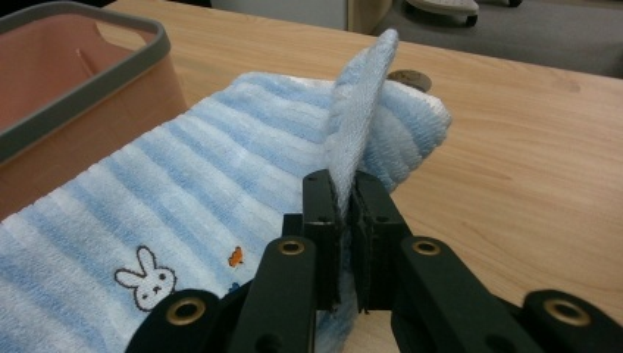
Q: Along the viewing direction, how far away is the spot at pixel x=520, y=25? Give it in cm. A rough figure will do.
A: I'd estimate 155 cm.
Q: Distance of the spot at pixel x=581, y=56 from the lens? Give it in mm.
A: That's 1346 mm.
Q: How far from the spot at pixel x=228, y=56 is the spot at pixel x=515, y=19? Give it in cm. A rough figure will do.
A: About 175 cm apart.
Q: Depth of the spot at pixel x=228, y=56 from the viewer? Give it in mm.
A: Around 409 mm.
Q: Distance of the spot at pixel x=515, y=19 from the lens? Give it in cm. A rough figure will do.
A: It's about 159 cm away.
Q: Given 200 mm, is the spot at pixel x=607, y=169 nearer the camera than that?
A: no
